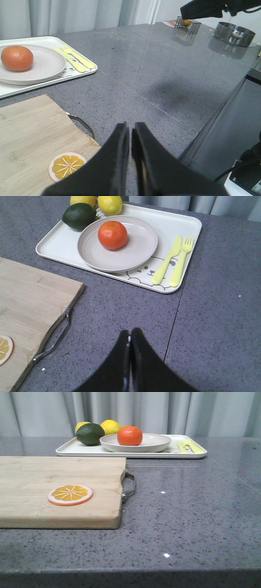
- If you measured straight from the off-white plate at 47,65 to the surface at 163,158 with a ruler, what would you get?
a) 1033 mm
b) 560 mm
- b
- What's the distance between the white bear tray at 77,74 and the orange at 16,57?
a) 52 mm
b) 253 mm
c) 150 mm
d) 89 mm
- c
- So is the orange at 16,57 further from the camera than 1000 mm, would you say?
a) No
b) Yes
- a
